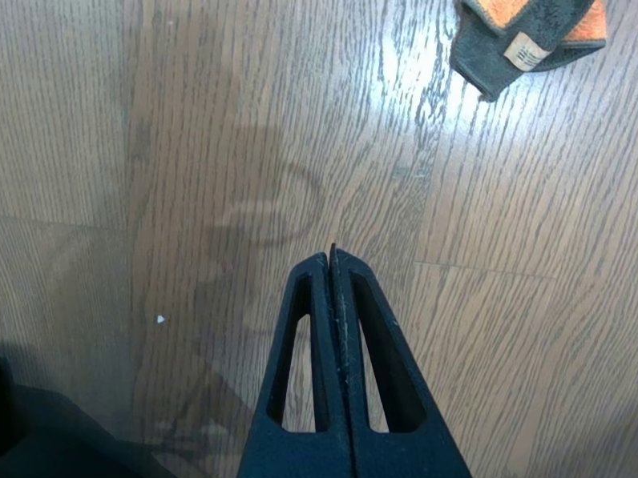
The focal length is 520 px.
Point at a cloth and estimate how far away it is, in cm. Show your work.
Pixel: (522, 37)
Edges: (451, 50), (596, 50)
Size in pixels = 596 - 451 = 145 px
Real size: about 9.8 cm
Distance = focal length * real size / size in pixels = 520 * 9.8 / 145 = 35.1 cm
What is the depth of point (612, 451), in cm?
50.1
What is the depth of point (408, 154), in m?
0.42
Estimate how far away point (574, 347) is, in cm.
46.7
